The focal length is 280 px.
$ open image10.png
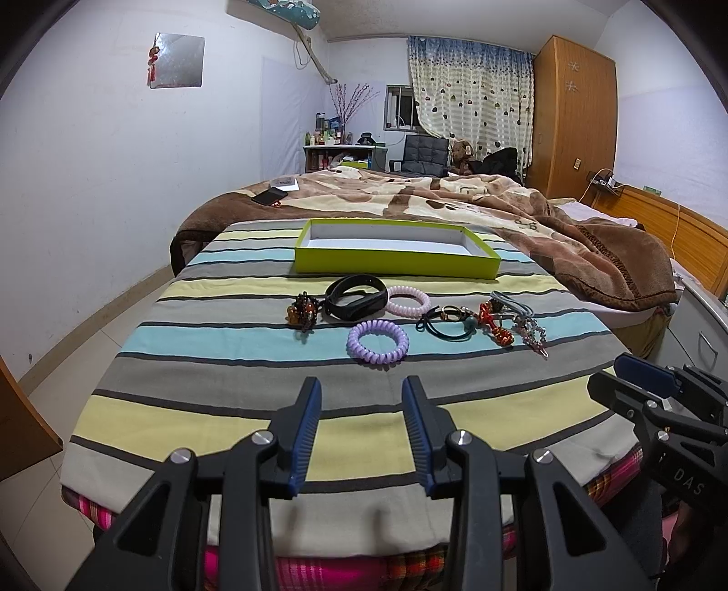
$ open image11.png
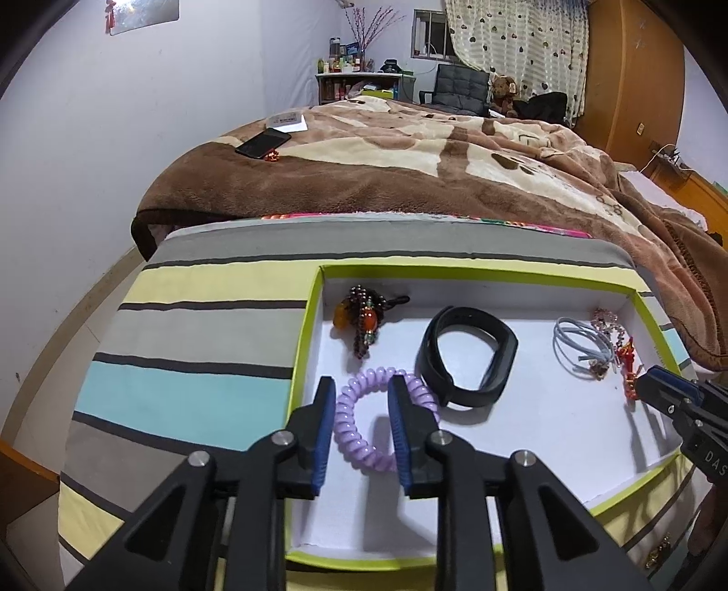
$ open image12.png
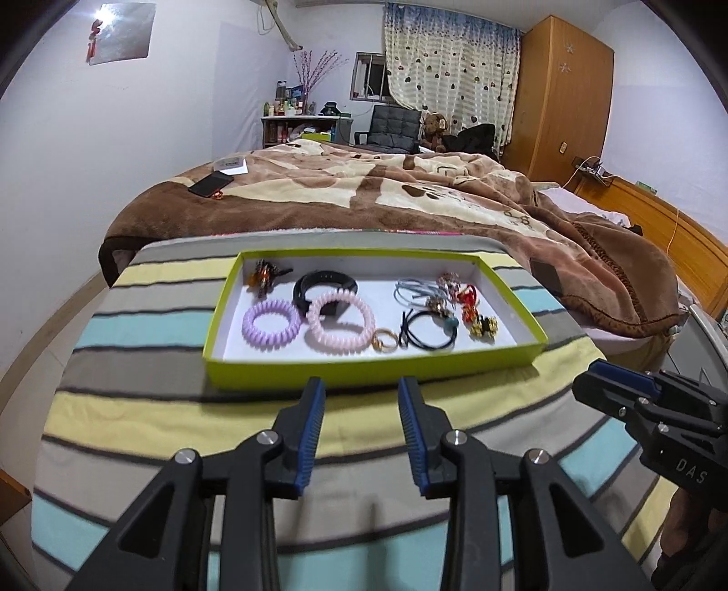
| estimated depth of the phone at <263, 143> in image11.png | 58.2 centimetres |
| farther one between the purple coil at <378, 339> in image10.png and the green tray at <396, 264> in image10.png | the green tray |
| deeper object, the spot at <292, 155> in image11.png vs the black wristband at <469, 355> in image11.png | the spot at <292, 155> in image11.png |
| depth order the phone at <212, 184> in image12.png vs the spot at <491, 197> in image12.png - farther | the spot at <491, 197> in image12.png |
